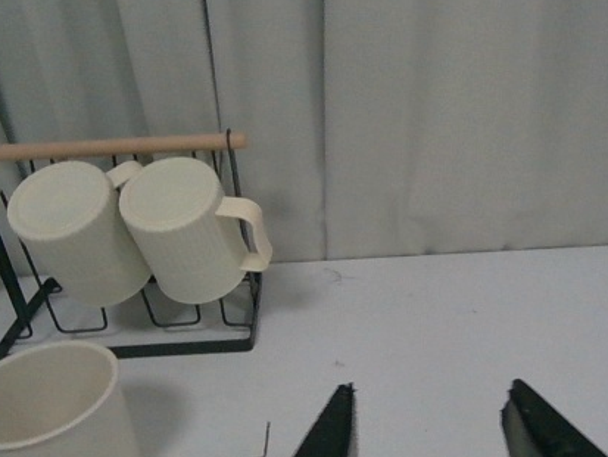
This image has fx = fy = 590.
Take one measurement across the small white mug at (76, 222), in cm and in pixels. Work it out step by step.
Real span ≈ 11.2 cm
Opposite edges: (71, 161), (83, 303)
Span in the image = √((83 − 71)² + (303 − 161)²) = 143 px
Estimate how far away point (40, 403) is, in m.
0.39
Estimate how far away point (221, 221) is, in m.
0.43
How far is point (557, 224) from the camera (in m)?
0.63
